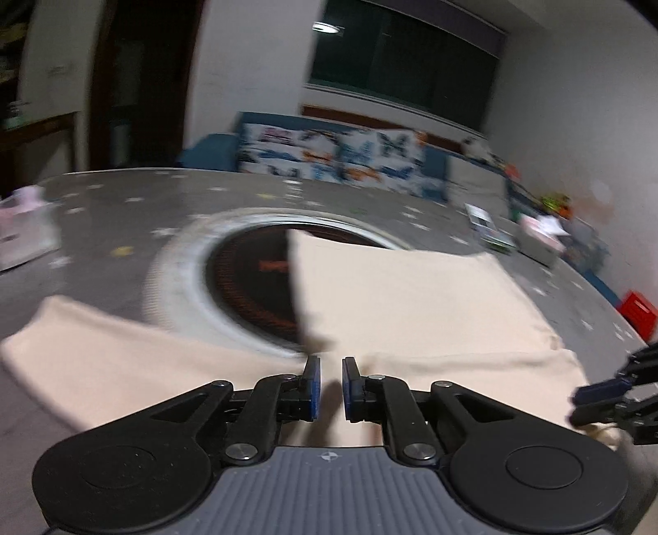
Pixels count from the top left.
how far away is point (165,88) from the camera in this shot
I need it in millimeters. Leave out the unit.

2470

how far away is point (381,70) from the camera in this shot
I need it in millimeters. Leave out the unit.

2305

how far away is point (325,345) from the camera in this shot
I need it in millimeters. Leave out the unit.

208

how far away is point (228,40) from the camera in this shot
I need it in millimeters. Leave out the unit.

1426

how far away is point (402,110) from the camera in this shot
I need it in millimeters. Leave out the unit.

2336

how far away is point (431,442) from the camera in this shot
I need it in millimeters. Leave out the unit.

61

